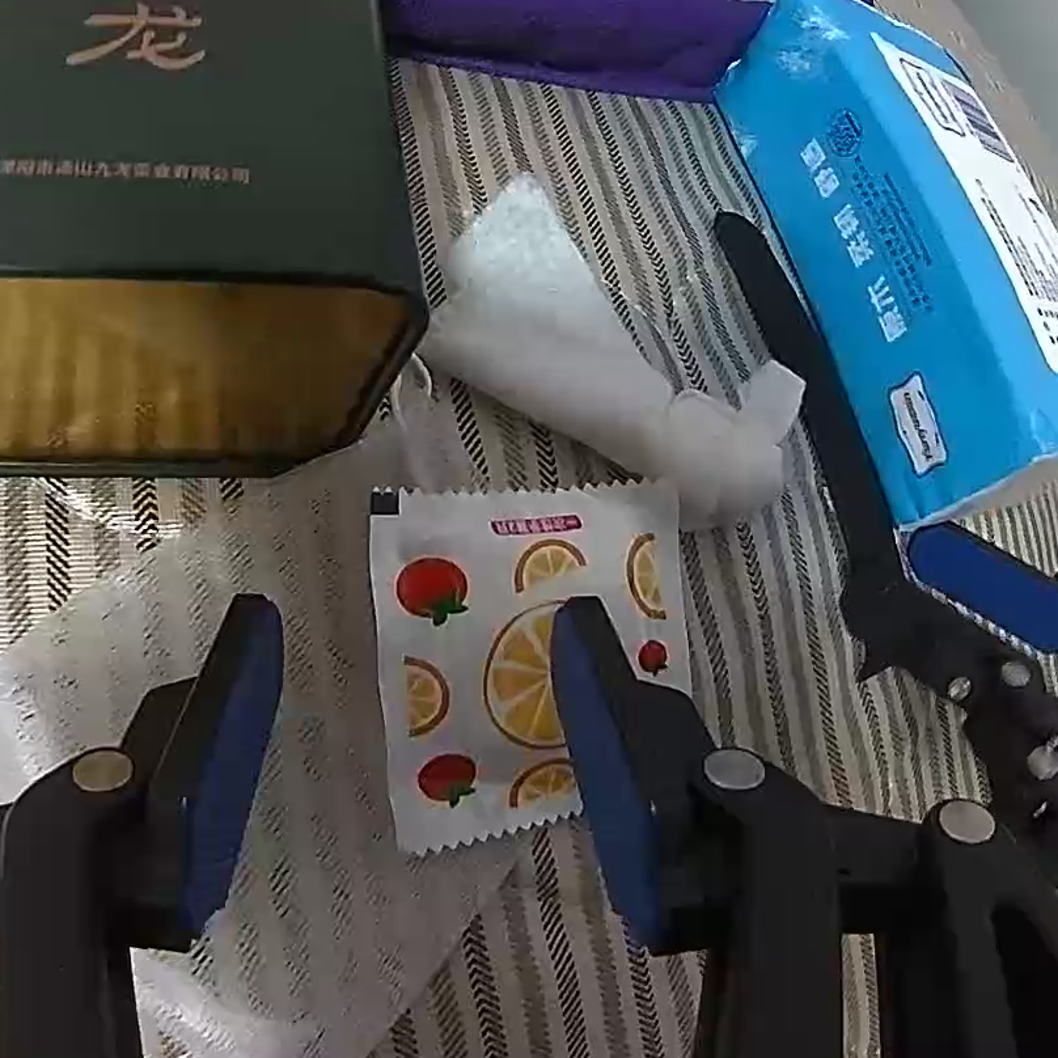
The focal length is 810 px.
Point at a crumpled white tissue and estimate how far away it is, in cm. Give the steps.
Position in the image: (599, 342)
Opposite edges: (449, 248), (777, 494)
Size in pixels = √((777 − 449)² + (494 − 248)²) = 410 px
Actual size ≈ 8.9 cm
Depth = focal length × actual size ÷ size in pixels = 810 × 8.9 ÷ 410 = 17.6 cm
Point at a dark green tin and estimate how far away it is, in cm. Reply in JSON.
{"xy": [127, 132], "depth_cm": 9.0}
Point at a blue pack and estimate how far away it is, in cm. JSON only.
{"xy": [929, 236], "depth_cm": 16.7}
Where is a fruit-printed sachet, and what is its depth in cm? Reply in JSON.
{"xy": [521, 657], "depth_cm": 13.5}
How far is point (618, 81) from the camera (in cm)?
22.7
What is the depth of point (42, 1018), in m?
0.044
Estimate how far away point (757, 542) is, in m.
0.172
